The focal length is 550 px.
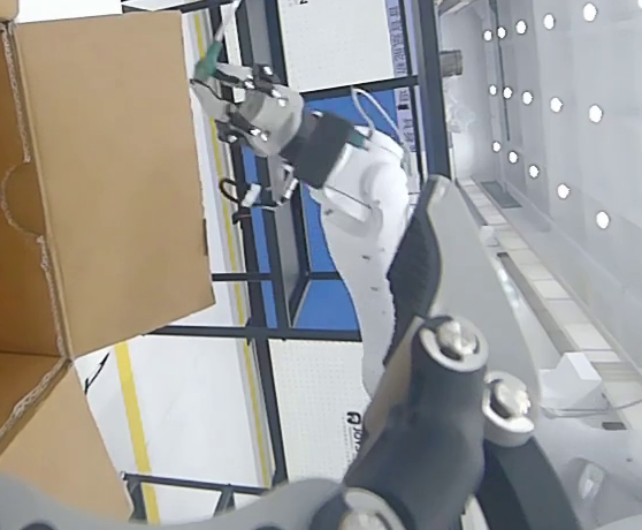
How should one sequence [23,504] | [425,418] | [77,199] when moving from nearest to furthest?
[23,504] → [425,418] → [77,199]

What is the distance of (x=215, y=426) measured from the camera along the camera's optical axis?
2.91 metres

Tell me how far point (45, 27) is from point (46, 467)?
0.27 m

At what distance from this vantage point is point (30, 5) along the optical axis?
0.54 metres

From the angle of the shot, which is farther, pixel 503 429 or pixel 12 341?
pixel 12 341

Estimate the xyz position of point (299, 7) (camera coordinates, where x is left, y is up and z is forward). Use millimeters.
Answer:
(76, 1362, 2867)

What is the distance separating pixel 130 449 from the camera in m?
2.07

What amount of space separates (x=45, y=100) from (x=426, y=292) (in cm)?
29.1

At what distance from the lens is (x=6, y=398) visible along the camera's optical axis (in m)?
0.32

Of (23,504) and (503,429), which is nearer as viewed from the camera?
(23,504)

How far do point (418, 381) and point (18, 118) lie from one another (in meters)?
0.30

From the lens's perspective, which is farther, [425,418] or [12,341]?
[12,341]

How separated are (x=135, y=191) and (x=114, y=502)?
0.22 m

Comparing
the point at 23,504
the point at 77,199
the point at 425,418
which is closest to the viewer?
the point at 23,504

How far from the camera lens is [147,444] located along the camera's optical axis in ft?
7.24

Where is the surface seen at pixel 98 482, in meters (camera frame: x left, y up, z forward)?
(0.150, -0.152, 0.381)

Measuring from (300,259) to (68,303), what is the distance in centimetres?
109.1

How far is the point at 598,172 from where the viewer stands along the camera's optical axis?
5.81m

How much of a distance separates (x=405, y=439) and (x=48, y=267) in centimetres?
31.6

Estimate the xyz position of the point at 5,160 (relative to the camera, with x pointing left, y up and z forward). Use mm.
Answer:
(195, 61, 309)

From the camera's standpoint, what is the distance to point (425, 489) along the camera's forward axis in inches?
2.99

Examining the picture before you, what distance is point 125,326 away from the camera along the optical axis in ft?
1.29

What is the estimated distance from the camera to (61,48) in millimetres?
307
